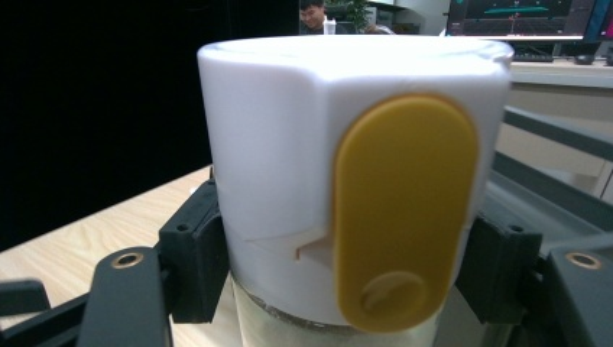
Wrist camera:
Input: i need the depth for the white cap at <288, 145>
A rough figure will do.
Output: Close to 2 inches.
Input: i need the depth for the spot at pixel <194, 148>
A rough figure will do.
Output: Close to 61 inches.
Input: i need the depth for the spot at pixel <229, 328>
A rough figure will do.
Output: Close to 11 inches.
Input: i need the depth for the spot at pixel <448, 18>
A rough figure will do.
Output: Close to 73 inches.
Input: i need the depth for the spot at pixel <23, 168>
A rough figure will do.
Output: Close to 39 inches.
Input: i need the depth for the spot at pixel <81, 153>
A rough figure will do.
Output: Close to 44 inches.
